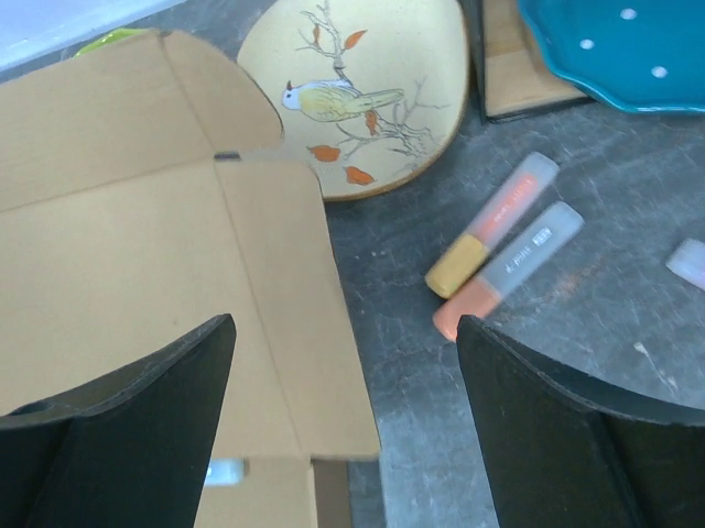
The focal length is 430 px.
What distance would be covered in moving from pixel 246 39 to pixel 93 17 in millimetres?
235

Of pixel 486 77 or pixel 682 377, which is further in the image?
pixel 486 77

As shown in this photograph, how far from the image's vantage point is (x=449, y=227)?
1.027ft

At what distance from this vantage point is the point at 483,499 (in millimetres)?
278

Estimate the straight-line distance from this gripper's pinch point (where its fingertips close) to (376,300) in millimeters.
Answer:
174

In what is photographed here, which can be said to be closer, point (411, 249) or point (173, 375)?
point (173, 375)

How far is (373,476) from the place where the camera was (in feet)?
0.99

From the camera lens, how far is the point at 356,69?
347mm

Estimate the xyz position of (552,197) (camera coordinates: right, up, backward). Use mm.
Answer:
(138, 46, -293)

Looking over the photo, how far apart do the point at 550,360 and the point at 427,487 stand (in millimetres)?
228

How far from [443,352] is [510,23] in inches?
9.44

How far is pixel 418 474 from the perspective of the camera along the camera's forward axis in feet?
0.96

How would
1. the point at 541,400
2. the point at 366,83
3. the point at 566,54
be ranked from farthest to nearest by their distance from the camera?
1. the point at 366,83
2. the point at 566,54
3. the point at 541,400

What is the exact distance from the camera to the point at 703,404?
250mm

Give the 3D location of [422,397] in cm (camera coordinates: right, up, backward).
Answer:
(5.0, -9.3, -30.0)

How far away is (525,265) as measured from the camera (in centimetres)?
28.0

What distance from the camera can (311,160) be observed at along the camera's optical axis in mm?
345

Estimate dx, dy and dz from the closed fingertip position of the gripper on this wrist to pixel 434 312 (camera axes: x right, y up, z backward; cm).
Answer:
(6.2, -1.3, -15.8)

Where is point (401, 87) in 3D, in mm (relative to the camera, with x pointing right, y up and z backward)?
(39, 137, -331)

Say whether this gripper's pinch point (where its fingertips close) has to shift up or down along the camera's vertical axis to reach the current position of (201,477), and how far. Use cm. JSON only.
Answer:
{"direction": "down", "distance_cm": 3.7}

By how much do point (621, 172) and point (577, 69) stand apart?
2.86 inches

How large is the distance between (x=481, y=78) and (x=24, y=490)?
318 millimetres

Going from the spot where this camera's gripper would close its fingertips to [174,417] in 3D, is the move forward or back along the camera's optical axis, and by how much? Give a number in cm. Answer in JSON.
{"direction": "back", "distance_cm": 5.1}

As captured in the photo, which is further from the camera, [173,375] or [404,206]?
[404,206]

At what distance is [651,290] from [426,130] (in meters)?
0.18

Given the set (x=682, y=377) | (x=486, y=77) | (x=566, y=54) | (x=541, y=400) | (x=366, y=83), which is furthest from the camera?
(x=366, y=83)

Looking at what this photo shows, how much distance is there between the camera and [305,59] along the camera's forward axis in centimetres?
36.3
